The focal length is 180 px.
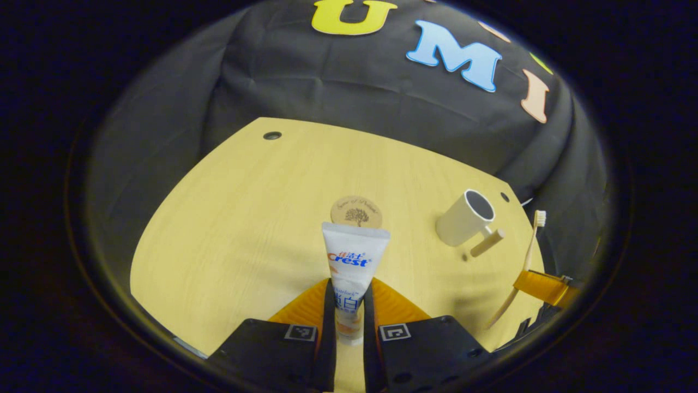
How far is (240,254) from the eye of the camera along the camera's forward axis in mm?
240

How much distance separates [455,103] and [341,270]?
80.8cm

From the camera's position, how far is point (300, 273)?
245 millimetres

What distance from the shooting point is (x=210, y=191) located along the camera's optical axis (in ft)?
1.02

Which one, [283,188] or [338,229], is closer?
[338,229]

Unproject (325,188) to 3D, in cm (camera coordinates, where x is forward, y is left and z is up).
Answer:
(39.3, 5.5, 3.1)

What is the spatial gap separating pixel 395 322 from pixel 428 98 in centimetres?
79.0

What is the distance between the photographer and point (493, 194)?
556 mm

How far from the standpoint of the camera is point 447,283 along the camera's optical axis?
0.27 meters

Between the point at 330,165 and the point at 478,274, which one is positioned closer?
the point at 478,274

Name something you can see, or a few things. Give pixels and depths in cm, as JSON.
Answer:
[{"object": "toothpaste tube", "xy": [351, 262], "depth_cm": 9.8}]

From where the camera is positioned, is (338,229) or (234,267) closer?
(338,229)

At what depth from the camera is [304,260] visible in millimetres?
262

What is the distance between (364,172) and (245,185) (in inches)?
12.07

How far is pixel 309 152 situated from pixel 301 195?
0.635 ft

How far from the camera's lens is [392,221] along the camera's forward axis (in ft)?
1.18

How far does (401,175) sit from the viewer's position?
49.4cm

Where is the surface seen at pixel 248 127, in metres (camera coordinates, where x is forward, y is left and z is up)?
(0.561, 0.402, 0.330)
